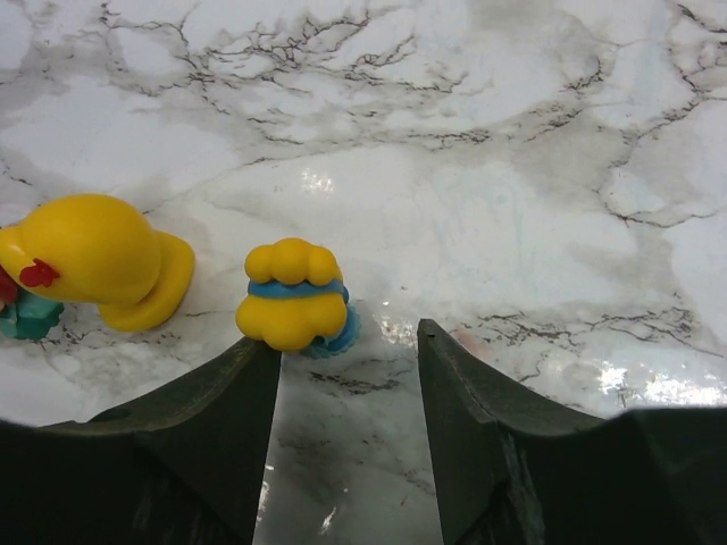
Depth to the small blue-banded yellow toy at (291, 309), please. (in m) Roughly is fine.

0.12m or so.

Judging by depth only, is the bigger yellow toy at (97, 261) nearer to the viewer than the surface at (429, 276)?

yes

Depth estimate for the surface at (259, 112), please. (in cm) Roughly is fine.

The depth is 20cm.

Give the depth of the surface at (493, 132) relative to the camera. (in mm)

It's roughly 173mm from the lens.

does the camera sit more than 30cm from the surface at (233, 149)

no

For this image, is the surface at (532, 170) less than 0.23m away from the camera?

yes

